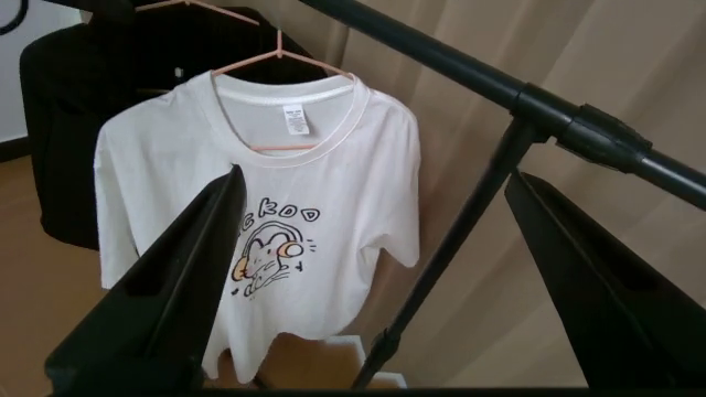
<question>camera to pixel column 673, row 178 distance pls
I need it in meters.</question>
<answer>Somewhere near 0.221 m.</answer>
<question>From where this photo was taken, how far away is pixel column 356, row 357? I need it in meters.</question>
<answer>I'd say 1.216 m.</answer>
<question>How much further away from here is pixel column 565, row 347 than pixel column 107, row 105? I need it in meters.</question>
<answer>Something like 0.301 m.</answer>
